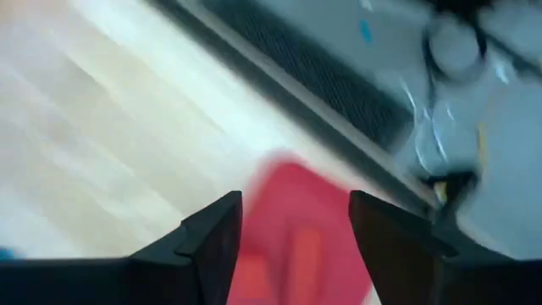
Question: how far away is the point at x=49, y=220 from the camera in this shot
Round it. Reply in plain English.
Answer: About 29 centimetres from the camera.

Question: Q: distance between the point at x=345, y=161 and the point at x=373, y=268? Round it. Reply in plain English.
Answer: ~23 centimetres

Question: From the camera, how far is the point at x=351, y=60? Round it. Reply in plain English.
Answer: Its depth is about 33 centimetres.

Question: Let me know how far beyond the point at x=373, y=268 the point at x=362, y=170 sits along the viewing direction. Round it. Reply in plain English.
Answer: The point at x=362, y=170 sits 22 centimetres further back.

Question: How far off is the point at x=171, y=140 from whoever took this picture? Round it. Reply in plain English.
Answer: The depth is 30 centimetres.

